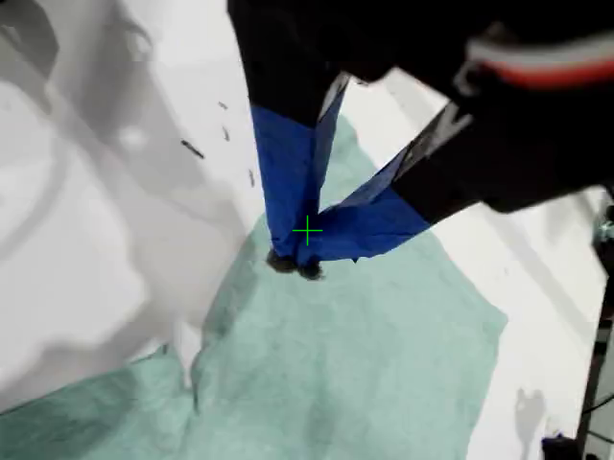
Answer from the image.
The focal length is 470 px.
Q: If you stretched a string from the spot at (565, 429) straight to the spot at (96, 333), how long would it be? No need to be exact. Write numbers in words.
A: Four hundred ninety millimetres
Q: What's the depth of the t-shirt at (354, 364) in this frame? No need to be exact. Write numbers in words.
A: Three hundred thirty-nine millimetres
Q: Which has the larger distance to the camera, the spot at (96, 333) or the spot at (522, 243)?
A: The spot at (522, 243)
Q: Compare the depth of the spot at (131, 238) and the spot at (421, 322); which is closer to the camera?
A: The spot at (131, 238)
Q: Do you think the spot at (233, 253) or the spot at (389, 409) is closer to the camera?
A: The spot at (233, 253)
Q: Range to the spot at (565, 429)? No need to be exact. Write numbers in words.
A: Five hundred five millimetres
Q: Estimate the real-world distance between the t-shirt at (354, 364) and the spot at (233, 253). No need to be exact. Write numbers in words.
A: One hundred twenty-three millimetres
